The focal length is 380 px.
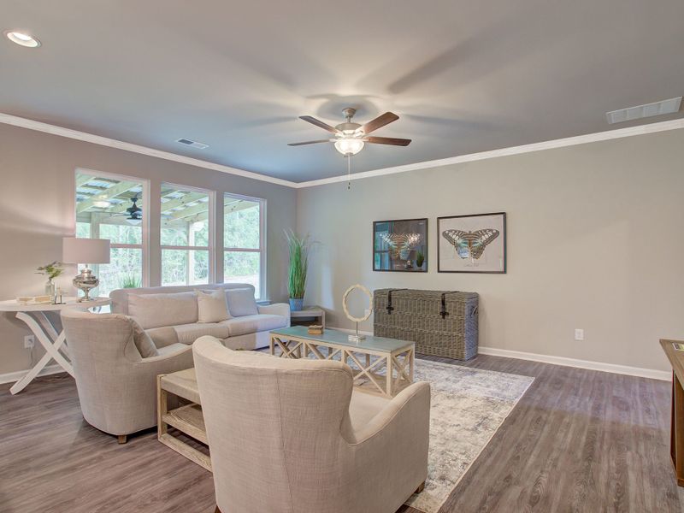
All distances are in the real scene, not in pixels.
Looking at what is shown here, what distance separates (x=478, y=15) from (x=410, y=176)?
3459 mm

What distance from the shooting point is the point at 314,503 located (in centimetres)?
137

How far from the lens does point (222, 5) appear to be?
214 cm

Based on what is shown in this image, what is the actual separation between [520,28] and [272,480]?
2.74 m

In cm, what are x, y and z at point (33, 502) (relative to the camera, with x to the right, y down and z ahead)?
(-157, 125, 194)

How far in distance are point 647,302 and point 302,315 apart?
4.34 meters

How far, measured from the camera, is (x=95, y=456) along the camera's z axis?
239cm

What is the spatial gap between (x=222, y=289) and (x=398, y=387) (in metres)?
2.86

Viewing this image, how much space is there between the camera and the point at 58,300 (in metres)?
3.71

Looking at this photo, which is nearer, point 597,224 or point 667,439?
point 667,439

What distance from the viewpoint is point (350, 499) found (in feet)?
4.72

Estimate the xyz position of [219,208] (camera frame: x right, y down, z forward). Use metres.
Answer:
(-1.84, -0.72, 5.71)

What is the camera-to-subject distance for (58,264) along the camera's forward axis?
13.5ft

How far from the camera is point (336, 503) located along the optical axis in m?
1.40

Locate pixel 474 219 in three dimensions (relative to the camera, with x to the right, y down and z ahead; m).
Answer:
(1.76, -0.50, 5.10)

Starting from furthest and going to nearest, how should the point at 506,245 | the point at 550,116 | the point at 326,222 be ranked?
the point at 326,222 > the point at 506,245 > the point at 550,116

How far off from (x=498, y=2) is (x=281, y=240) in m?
5.09

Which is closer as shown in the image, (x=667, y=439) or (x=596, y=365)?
(x=667, y=439)

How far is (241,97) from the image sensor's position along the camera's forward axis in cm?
334

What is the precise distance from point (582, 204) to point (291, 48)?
3.67m

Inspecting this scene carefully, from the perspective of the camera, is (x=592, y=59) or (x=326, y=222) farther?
(x=326, y=222)

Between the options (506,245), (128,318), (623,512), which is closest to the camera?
(623,512)

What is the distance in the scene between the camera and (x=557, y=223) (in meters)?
4.53
